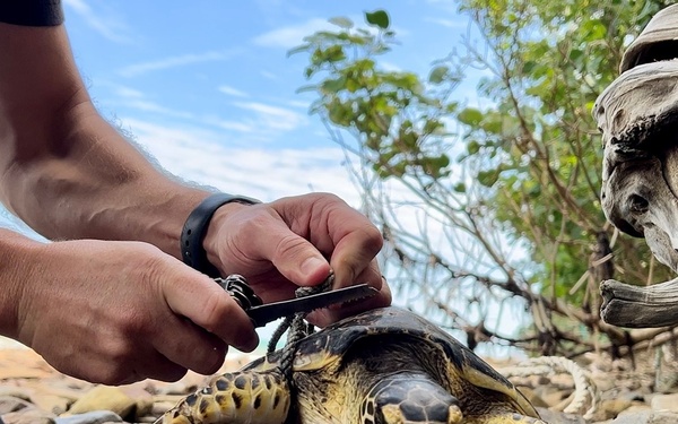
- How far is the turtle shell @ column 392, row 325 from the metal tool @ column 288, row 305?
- Roughly 10.0 centimeters.
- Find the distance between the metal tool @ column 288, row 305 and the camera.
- I'd estimate 61.0 centimeters.
